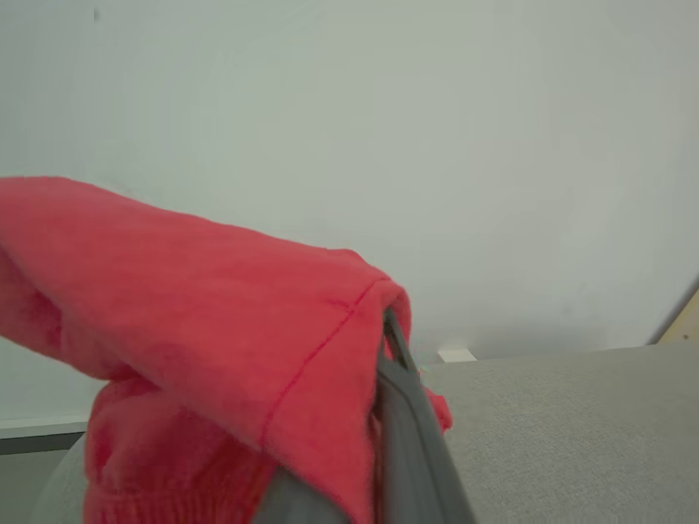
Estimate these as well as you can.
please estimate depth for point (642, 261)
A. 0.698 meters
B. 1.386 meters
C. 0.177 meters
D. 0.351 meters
A. 0.698 meters
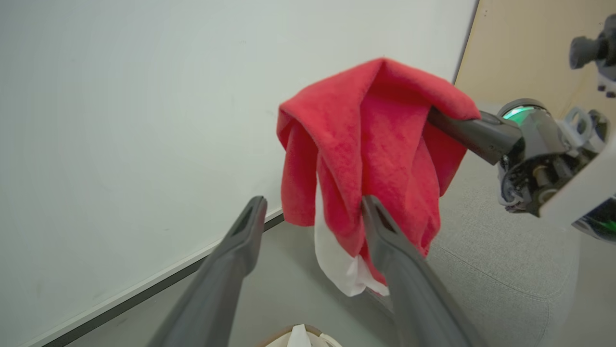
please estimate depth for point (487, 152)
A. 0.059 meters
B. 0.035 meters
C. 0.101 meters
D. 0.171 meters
D. 0.171 meters
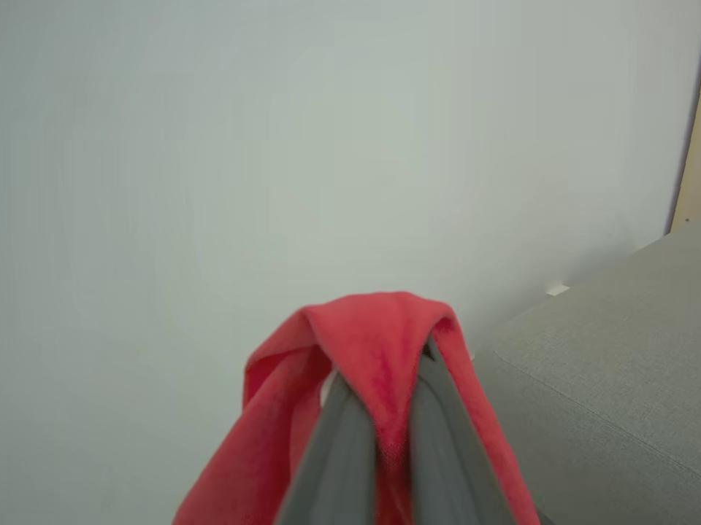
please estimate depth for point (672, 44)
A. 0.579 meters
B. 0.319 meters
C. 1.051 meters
C. 1.051 meters
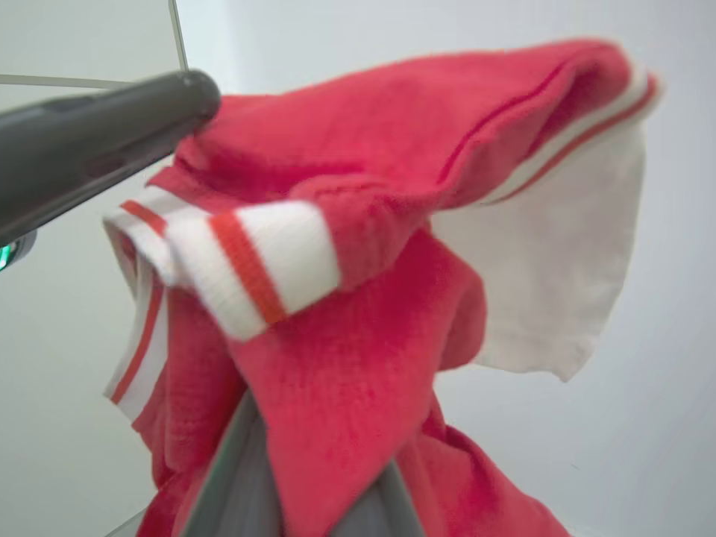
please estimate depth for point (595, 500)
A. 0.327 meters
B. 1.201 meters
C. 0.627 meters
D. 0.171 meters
C. 0.627 meters
